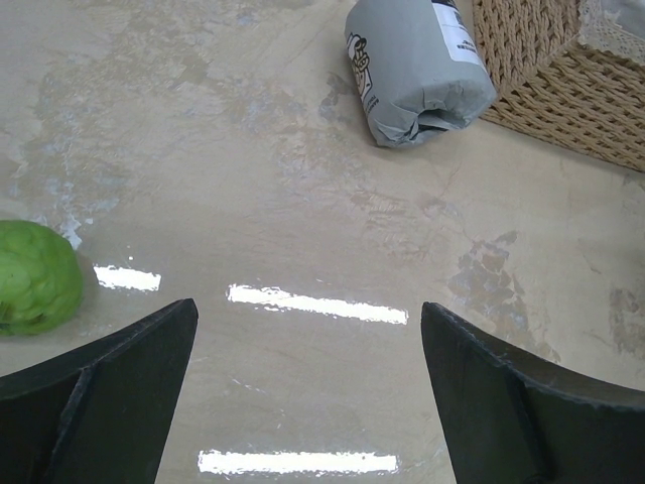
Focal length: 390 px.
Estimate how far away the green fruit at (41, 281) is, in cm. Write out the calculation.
Physical size: about 6.5 cm
Endpoints: (41, 225), (41, 332)
Apparent size = 332 - 225 = 107 px
Distance = focal length * physical size / apparent size = 390 * 6.5 / 107 = 23.7 cm
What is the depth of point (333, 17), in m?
0.419
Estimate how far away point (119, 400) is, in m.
0.093
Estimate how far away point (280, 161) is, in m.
0.357
